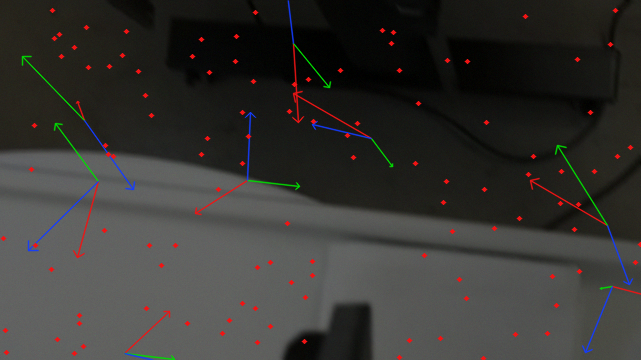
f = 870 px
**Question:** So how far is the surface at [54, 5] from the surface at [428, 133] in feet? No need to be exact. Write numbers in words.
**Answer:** Two feet

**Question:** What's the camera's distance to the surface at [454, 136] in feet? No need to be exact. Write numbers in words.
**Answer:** Four feet

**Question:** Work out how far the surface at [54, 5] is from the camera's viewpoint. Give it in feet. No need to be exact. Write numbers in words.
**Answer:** Five feet

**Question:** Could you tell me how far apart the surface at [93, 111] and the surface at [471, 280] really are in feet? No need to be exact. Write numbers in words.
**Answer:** Three feet

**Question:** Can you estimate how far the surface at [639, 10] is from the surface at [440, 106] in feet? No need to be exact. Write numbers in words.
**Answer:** One foot

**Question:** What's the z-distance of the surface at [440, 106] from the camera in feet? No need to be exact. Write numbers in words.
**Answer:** Four feet

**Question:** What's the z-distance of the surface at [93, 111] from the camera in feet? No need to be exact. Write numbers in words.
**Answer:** Five feet

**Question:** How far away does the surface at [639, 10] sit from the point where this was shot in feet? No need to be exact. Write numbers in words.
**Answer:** Four feet

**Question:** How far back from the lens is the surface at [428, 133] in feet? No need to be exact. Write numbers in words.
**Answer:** Four feet

